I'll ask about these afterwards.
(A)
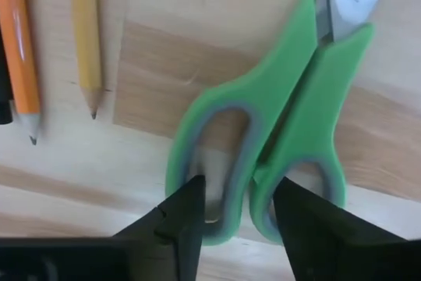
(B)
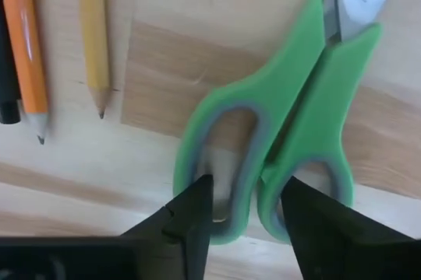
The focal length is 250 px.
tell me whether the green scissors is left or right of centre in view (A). right
